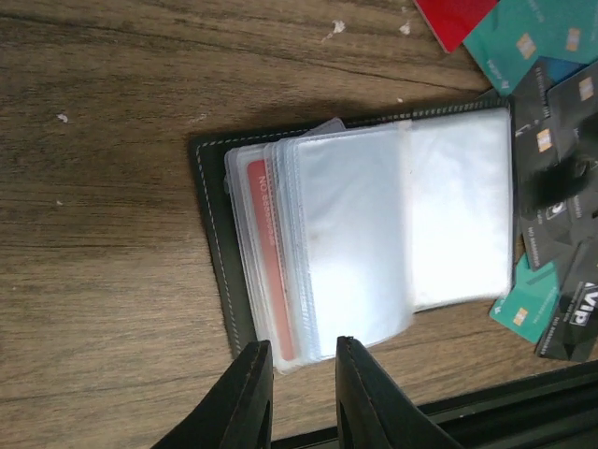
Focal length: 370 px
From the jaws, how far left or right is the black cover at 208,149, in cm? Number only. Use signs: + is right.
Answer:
-3.7
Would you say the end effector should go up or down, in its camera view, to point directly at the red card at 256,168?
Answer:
up
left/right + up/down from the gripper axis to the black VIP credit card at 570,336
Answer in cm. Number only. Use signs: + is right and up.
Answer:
[18.7, -10.4]
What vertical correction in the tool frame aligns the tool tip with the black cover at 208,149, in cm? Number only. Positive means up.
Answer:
3.9
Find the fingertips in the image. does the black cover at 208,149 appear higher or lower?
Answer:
higher
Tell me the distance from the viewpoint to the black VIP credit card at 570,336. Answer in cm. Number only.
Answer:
25.3
